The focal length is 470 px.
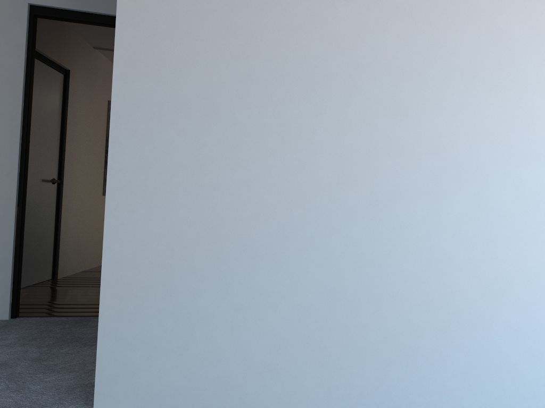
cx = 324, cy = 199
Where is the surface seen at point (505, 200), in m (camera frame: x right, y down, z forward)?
(0.77, 0.00, 1.98)

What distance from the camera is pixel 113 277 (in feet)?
6.00

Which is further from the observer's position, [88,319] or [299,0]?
[88,319]

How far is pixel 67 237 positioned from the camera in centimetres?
482

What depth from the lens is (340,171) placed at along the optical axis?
1.92 m

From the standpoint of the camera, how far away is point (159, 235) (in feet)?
6.07

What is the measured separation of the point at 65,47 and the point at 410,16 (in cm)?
396

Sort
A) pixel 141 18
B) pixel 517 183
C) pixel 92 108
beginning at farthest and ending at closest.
pixel 92 108
pixel 517 183
pixel 141 18

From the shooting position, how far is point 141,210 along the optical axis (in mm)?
1843

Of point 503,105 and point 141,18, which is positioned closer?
point 141,18

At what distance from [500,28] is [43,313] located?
132 inches

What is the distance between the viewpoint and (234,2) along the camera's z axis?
1.89 m

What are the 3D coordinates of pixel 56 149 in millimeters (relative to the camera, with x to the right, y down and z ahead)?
(-2617, -488, 4575)

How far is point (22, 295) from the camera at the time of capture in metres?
3.80

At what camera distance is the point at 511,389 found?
1967 millimetres

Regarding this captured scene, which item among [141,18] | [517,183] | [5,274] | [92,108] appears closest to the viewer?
[141,18]

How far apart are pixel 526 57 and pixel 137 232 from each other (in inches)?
69.5

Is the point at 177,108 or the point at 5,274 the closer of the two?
the point at 177,108

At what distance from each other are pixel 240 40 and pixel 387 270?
1109 millimetres

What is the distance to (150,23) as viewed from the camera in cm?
186

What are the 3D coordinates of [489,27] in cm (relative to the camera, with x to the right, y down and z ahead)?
(70, -73, 198)

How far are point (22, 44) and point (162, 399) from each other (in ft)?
8.47

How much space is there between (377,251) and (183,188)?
820 millimetres
